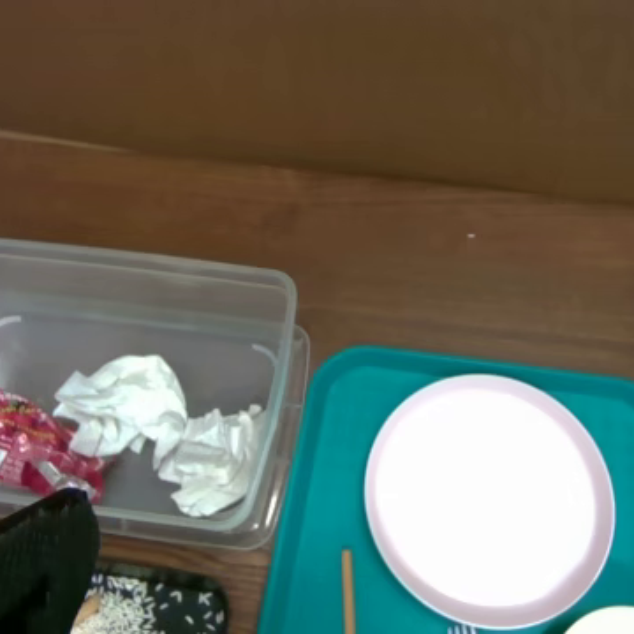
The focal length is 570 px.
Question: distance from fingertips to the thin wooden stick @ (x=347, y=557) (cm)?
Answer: 35.7

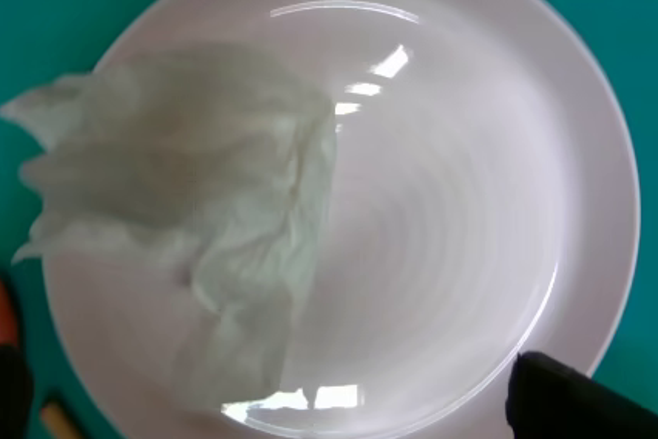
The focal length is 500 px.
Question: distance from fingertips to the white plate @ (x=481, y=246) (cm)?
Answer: 10.2

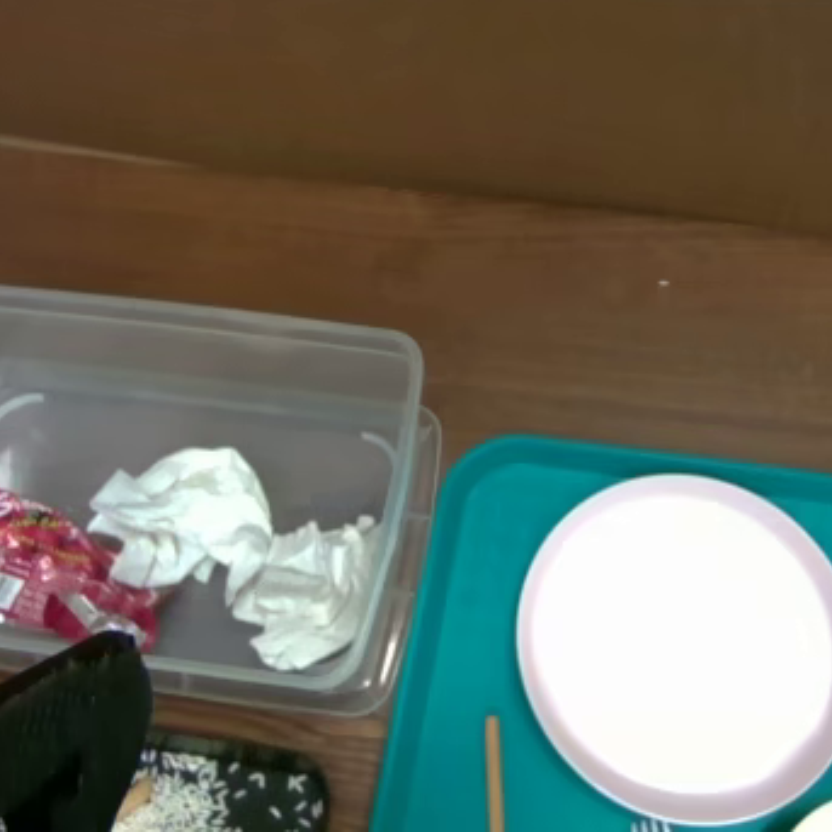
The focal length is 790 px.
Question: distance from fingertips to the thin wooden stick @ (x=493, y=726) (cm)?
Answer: 35.7

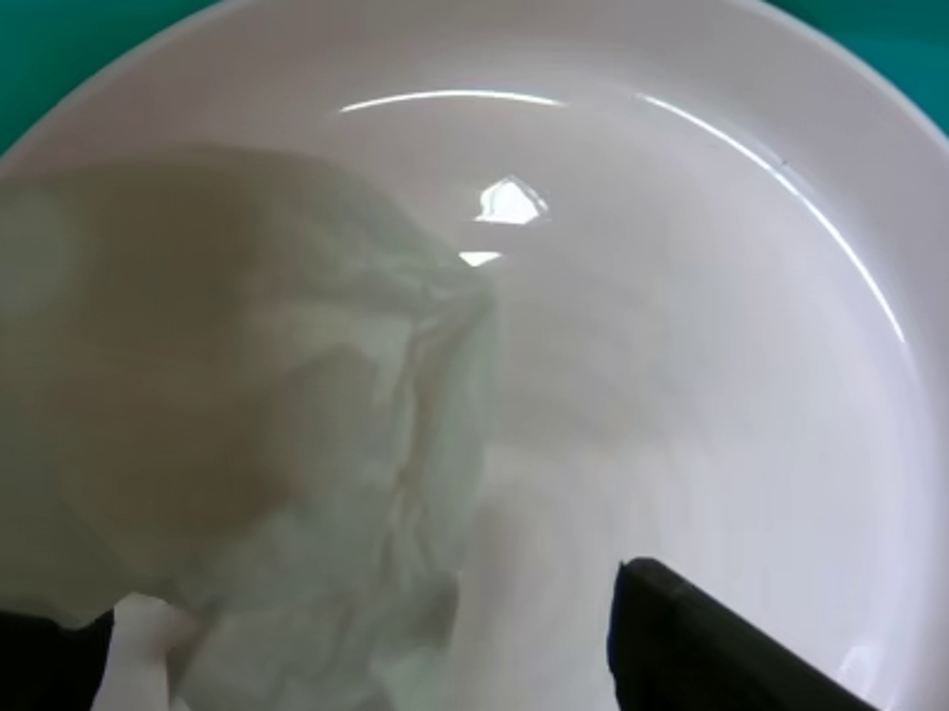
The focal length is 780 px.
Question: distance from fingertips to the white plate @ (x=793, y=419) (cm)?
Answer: 8.1

